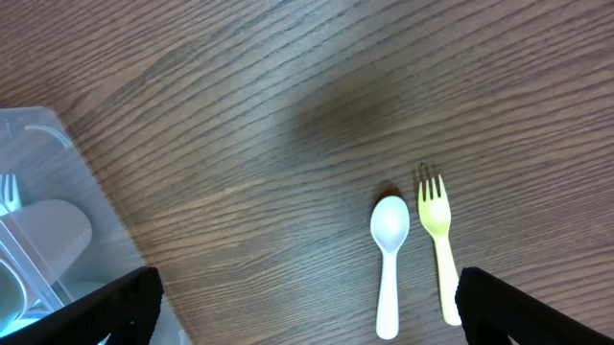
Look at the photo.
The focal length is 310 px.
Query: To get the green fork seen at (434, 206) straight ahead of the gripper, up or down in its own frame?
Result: down
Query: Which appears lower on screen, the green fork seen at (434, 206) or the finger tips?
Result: the finger tips
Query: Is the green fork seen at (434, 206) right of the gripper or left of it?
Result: right
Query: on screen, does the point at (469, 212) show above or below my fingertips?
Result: above
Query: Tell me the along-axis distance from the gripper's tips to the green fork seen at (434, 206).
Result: 15.1 cm
